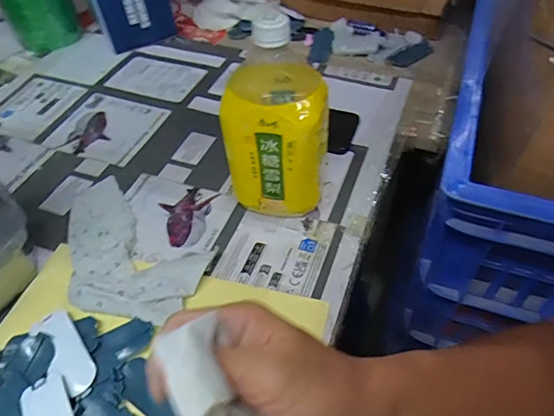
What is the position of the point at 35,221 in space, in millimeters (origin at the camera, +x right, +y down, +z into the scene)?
(-268, 15, 490)

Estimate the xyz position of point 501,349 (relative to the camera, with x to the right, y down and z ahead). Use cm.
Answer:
(15.8, 9.9, 31.1)

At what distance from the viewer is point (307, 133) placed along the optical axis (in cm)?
39.0

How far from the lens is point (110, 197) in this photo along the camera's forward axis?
0.505m

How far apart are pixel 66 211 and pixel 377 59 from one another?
498 mm

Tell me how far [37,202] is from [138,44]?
1.109ft

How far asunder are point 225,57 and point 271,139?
0.357 metres

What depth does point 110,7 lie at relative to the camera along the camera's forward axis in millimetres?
663

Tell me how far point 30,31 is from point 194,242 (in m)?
0.502

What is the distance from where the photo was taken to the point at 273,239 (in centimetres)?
46.3

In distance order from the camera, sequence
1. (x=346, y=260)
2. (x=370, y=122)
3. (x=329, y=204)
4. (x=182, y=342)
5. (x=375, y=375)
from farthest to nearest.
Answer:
1. (x=370, y=122)
2. (x=329, y=204)
3. (x=346, y=260)
4. (x=375, y=375)
5. (x=182, y=342)

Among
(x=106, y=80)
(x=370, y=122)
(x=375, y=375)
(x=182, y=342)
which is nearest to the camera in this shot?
(x=182, y=342)

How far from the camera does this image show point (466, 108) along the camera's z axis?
0.449m

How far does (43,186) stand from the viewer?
52.7cm

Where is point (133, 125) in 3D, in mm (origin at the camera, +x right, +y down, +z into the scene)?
(-194, -112, 597)

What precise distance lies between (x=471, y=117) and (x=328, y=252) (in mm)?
198

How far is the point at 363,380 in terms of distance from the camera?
0.261 m

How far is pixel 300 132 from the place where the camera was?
1.268 ft

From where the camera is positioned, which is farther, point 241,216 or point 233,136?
point 241,216

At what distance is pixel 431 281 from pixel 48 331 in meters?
0.396

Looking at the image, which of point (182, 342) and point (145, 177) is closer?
point (182, 342)

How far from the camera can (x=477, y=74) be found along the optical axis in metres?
0.490

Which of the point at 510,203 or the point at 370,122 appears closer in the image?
the point at 510,203
